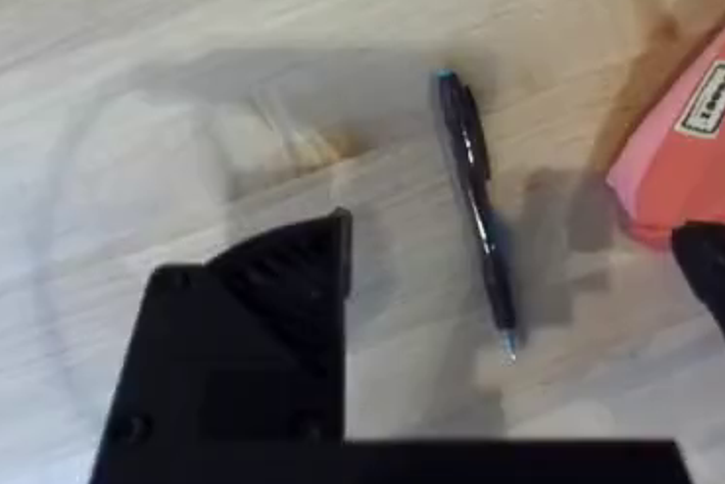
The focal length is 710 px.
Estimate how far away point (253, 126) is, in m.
0.344
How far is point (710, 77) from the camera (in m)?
0.334
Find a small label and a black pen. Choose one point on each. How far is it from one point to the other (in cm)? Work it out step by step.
Small label: at (718, 91), depth ~ 32.7 cm
Black pen: at (457, 100), depth ~ 34.3 cm
Difference in the image plane ~ 11.7 cm
Depth difference = 34.3 - 32.7 = 1.6 cm
Distance = sqrt(difference in the image plane**2 + depth difference**2) = sqrt(11.7**2 + 1.6**2) = 11.8 cm
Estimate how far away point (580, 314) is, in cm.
35.9
